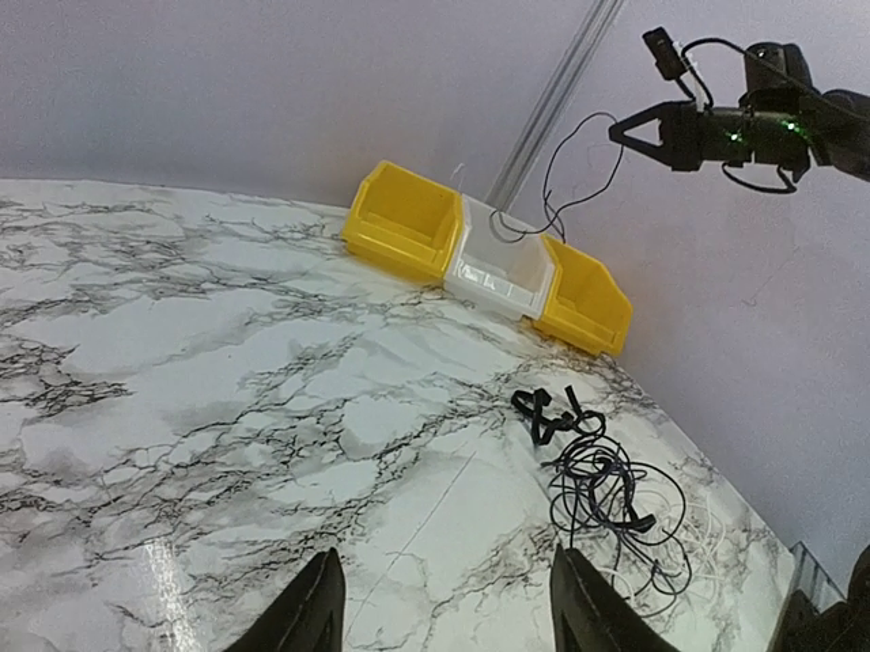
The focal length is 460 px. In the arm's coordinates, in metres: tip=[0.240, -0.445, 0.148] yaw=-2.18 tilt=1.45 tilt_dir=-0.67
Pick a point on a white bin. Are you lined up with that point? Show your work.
White bin: at (499, 284)
Spot straight below the gripper: below the picture
Gap right in the picture ≈ 0.110 m
Gap up in the picture ≈ 0.410 m
Picture right, in the arm's axes = (cos(yaw), sin(yaw)) = (cos(-2.18), sin(-2.18)) = (-0.572, -0.820)
Picture up, in the arm's axes = (-sin(yaw), cos(yaw)) = (0.820, -0.572)
Move = gap right × picture right + gap up × picture up = 0.110 × (-0.572, -0.820) + 0.410 × (0.820, -0.572) = (0.273, -0.325) m
Target = tip + move = (0.240, -0.445) + (0.273, -0.325) = (0.513, -0.770) m
Length of the move = √(0.273² + (-0.325)²) = 0.424 m
Lined up (within 0.02 m)? 0.424 ≥ 0.02, so no
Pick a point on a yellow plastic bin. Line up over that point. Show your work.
Yellow plastic bin: at (418, 245)
Spot straight below the gripper: below the picture
Gap right in the picture ≈ 0.009 m
Gap up in the picture ≈ 0.416 m
Picture right, in the arm's axes = (cos(yaw), sin(yaw)) = (cos(-2.18), sin(-2.18)) = (-0.572, -0.820)
Picture up, in the arm's axes = (-sin(yaw), cos(yaw)) = (0.820, -0.572)
Move = gap right × picture right + gap up × picture up = 0.009 × (-0.572, -0.820) + 0.416 × (0.820, -0.572) = (0.336, -0.245) m
Target = tip + move = (0.240, -0.445) + (0.336, -0.245) = (0.576, -0.690) m
Length of the move = √(0.336² + (-0.245)²) = 0.416 m
Lined up already (within 0.02 m)? 0.416 ≥ 0.02, so no
